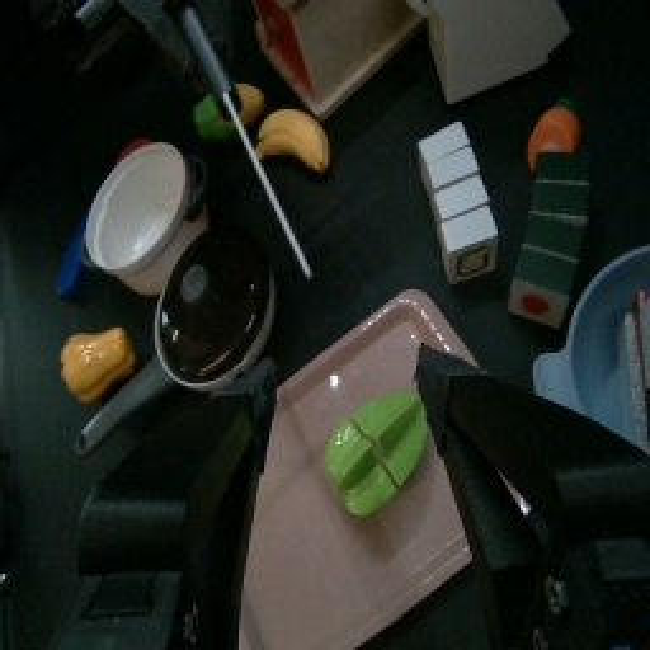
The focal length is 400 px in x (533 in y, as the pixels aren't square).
- the spot at pixel (125, 105) vs the spot at pixel (280, 245) farther: spot at pixel (125, 105)
- the spot at pixel (95, 577) vs the spot at pixel (397, 600) farther: spot at pixel (397, 600)
- the spot at pixel (156, 265) vs the spot at pixel (552, 486) farther: spot at pixel (156, 265)
- estimated depth of the spot at pixel (209, 361) (m): 0.327
